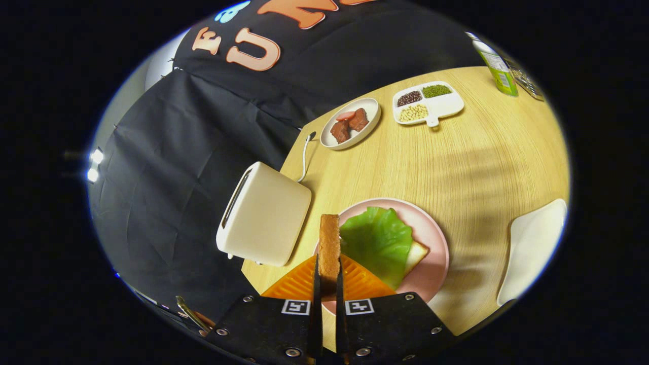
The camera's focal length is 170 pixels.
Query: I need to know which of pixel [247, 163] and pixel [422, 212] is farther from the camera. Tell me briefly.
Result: Pixel [247, 163] is the farther one.
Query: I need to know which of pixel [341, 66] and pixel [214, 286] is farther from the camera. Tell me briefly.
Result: Pixel [214, 286] is the farther one.
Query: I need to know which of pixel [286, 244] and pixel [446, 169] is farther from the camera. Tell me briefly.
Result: Pixel [286, 244] is the farther one.
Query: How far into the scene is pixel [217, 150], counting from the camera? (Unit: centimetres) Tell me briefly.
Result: 83.4 cm.
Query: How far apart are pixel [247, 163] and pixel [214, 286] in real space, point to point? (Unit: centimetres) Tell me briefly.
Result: It's about 96.0 cm.
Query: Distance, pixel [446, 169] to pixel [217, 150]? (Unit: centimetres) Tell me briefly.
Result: Just about 110.1 cm.
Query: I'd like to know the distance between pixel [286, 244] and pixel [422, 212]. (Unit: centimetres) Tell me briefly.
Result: Around 27.3 cm.
